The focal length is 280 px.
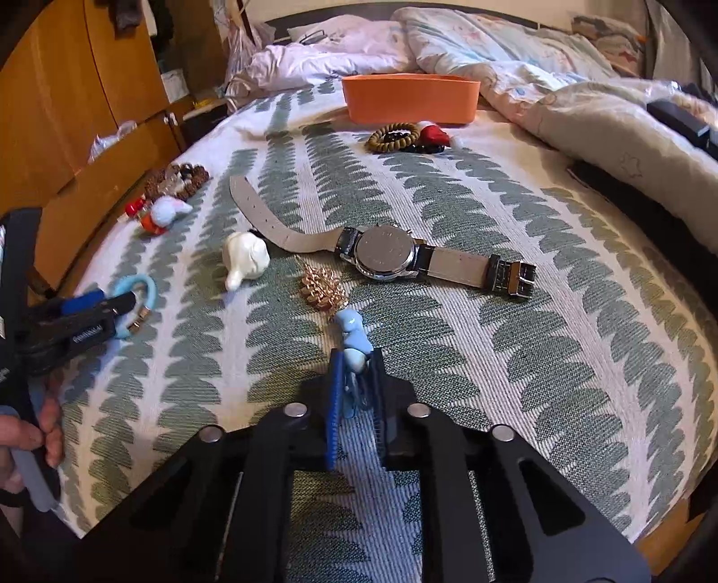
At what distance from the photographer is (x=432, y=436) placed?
0.214 ft

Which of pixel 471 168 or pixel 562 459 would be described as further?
pixel 471 168

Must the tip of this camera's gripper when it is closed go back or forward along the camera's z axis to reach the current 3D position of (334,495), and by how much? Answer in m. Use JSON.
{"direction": "back", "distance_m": 0.038}

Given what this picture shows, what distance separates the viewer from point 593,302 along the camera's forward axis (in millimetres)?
118

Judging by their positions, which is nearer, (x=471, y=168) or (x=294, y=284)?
(x=294, y=284)

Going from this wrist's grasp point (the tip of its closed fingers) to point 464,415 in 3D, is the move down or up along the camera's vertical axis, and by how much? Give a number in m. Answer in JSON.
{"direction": "down", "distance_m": 0.019}

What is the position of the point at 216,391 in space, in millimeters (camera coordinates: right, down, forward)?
(-76, 57, 132)

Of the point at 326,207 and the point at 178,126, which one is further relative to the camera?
the point at 178,126

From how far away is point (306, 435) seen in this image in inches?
2.81

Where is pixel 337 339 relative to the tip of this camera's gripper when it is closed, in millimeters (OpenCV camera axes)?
(-10, -10, 13)

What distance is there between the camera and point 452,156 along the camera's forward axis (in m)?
0.237

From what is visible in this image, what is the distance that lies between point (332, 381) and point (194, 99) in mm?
2123

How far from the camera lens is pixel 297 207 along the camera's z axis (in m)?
0.215

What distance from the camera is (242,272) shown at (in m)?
0.167

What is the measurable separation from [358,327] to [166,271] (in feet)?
0.631

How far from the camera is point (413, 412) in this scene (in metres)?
0.075

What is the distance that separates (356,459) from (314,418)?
0.141 feet

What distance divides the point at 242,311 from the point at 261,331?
2.3cm

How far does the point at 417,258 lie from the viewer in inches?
6.11

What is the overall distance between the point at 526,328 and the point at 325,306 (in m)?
0.110

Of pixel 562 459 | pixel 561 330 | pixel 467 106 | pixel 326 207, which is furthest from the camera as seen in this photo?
pixel 467 106

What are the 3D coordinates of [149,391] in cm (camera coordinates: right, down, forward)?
(-13.2, 6.6, 13.4)

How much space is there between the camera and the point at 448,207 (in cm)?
18.0

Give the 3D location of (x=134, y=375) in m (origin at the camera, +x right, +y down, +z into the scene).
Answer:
(-0.154, 0.061, 0.142)

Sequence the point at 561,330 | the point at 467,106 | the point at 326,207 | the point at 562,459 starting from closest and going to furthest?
the point at 562,459 < the point at 561,330 < the point at 326,207 < the point at 467,106

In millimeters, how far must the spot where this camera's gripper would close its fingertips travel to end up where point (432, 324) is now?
43

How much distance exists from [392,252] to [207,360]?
12.7 cm
